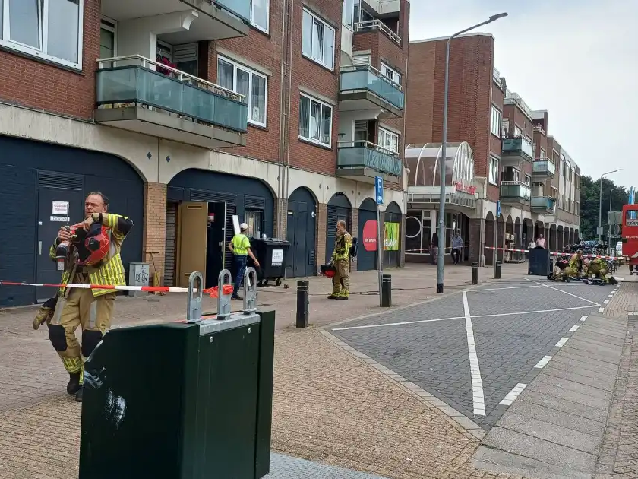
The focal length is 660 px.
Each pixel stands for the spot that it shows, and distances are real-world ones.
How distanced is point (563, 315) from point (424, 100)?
27.4 meters

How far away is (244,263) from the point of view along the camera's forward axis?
46.4 ft

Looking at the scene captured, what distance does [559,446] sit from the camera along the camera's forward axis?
5146 mm

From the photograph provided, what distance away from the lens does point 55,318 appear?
542 cm

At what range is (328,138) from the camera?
23.8 metres

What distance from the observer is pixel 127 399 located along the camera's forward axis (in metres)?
2.88

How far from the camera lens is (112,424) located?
9.58ft

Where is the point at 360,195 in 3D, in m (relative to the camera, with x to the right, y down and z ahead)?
(1.62, -1.72, 26.11)

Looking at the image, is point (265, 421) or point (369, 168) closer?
point (265, 421)

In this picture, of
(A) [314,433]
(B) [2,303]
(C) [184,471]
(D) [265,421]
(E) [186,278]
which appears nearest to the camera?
(C) [184,471]

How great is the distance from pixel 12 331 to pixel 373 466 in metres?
6.67

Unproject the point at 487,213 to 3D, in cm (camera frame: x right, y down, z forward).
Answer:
(1002, -156, 3969)

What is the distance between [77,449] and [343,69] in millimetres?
21602

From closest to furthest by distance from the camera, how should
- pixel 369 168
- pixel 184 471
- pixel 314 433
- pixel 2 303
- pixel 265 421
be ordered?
pixel 184 471 → pixel 265 421 → pixel 314 433 → pixel 2 303 → pixel 369 168

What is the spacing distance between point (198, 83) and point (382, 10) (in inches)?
647

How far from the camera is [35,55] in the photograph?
1179 centimetres

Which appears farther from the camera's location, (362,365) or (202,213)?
(202,213)

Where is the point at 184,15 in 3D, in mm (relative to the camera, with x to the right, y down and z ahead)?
(-2996, -4969, 14512)

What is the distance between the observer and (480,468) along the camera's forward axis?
450cm

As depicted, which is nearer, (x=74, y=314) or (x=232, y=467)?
(x=232, y=467)

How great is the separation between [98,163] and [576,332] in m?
9.61

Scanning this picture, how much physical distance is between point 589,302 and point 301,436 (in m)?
12.9

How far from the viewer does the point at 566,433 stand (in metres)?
5.49
